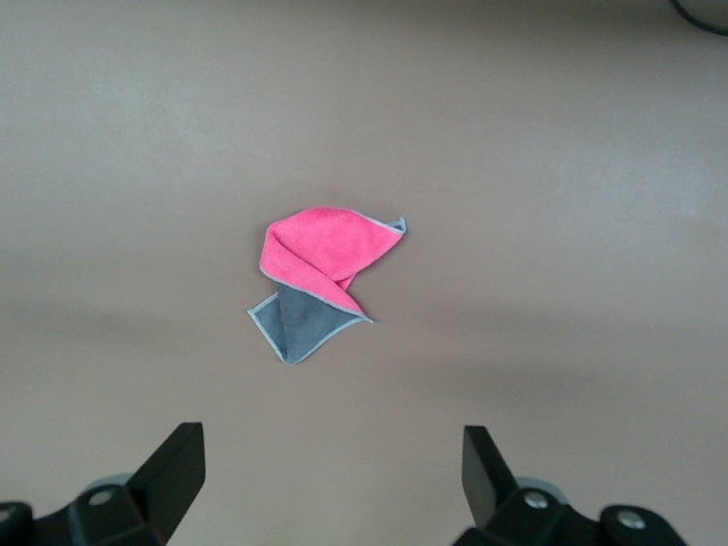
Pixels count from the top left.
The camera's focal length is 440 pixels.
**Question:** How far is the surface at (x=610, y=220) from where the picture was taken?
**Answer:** About 57 cm from the camera.

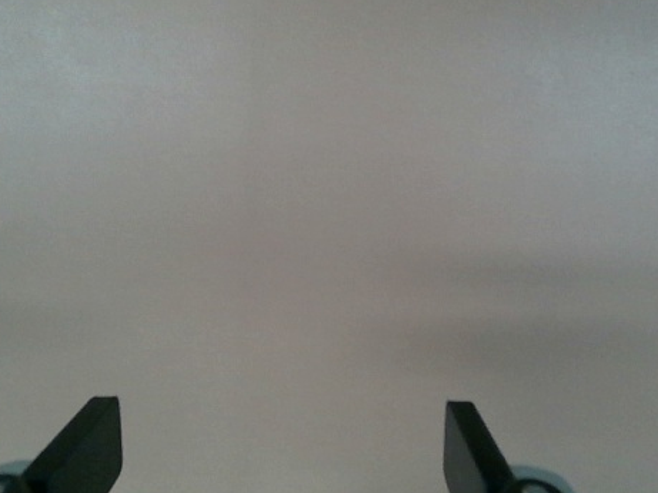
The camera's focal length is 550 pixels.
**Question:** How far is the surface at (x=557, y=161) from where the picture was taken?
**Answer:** About 56 cm from the camera.

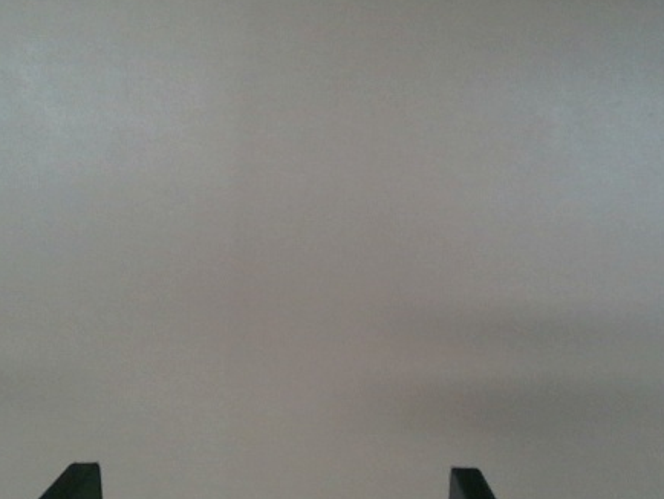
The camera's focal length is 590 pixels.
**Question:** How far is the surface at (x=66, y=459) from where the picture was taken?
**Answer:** About 57 cm from the camera.

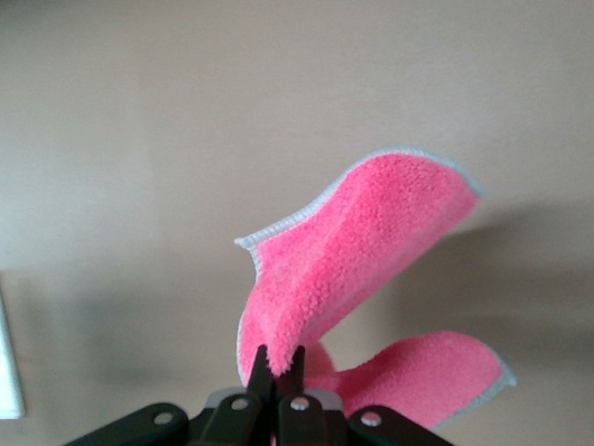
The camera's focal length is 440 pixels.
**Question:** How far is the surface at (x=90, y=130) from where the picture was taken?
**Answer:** About 59 cm from the camera.

